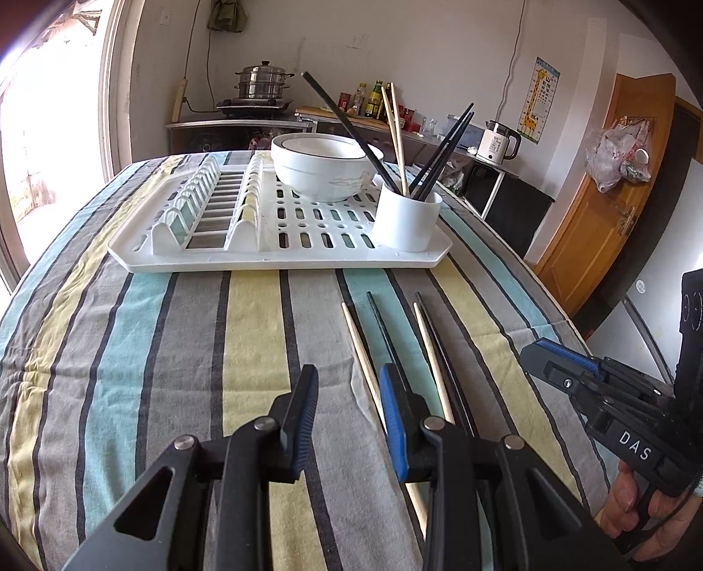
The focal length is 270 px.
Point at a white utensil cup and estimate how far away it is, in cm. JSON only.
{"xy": [404, 225], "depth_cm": 26.5}
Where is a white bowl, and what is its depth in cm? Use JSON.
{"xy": [323, 167], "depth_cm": 28.2}
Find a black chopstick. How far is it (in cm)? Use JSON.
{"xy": [443, 145], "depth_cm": 27.8}
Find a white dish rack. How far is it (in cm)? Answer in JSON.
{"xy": [213, 217], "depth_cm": 27.8}
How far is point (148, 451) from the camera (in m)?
0.107
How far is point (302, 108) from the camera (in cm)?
102.3
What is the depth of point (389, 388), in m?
0.100
